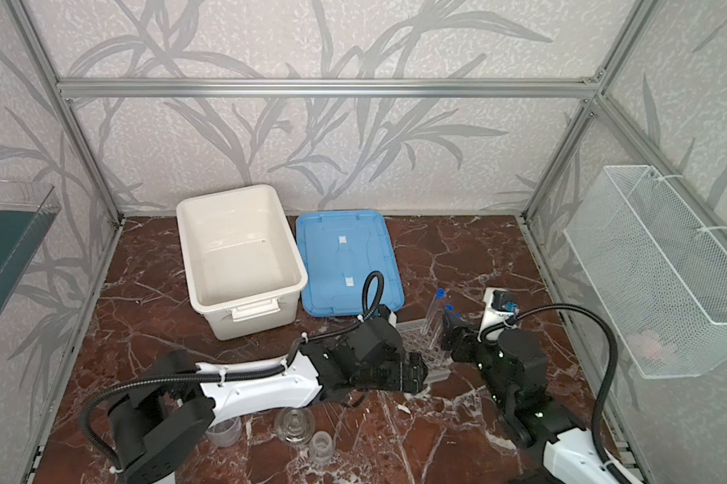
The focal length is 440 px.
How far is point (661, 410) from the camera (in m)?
0.833
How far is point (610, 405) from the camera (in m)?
0.938
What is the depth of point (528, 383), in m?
0.612
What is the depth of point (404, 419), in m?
0.874
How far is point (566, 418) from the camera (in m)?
0.595
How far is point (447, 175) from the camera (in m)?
1.190
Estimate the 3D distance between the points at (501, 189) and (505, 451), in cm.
70.5
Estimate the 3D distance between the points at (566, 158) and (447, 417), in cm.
71.4
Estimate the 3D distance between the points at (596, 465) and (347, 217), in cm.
81.7
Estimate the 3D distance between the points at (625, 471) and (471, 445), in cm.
35.4
